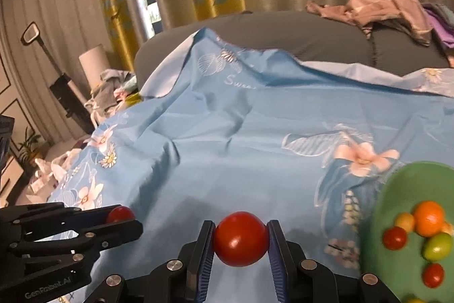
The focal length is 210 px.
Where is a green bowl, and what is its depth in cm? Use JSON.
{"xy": [407, 184], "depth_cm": 17.8}
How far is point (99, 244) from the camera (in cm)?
11.0
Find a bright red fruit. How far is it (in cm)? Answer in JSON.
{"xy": [241, 239], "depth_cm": 10.1}
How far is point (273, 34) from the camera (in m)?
0.459
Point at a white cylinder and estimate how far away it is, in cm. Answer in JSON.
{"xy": [92, 66], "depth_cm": 80.6}
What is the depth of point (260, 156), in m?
0.309
